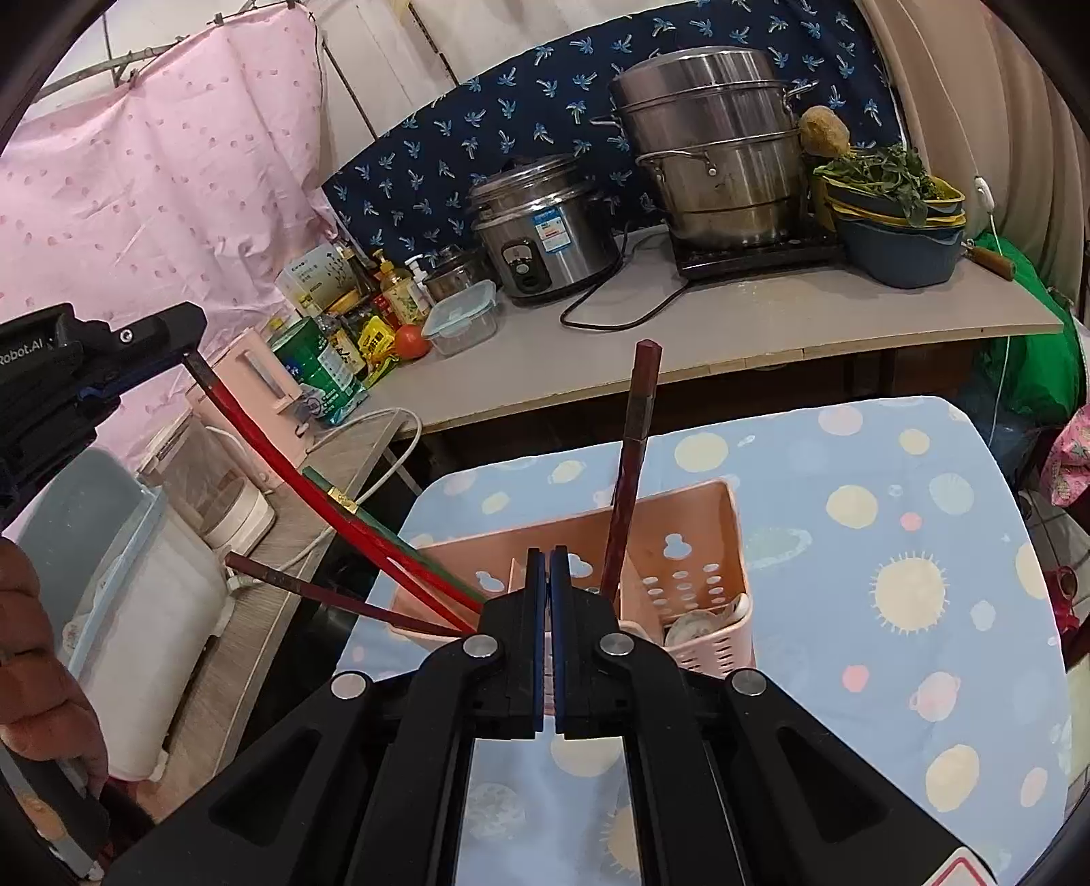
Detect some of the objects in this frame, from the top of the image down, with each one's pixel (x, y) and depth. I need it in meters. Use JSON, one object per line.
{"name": "silver rice cooker", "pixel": [543, 227], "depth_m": 0.656}
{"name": "stainless steel steamer pot", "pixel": [458, 269], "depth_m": 0.898}
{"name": "clear plastic container", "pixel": [465, 319], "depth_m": 0.711}
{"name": "red tomato", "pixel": [410, 344], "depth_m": 0.813}
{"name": "green can", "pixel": [331, 391], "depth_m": 0.739}
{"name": "pink plastic basket", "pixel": [684, 554], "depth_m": 0.225}
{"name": "dark brown chopstick", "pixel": [245, 566], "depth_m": 0.155}

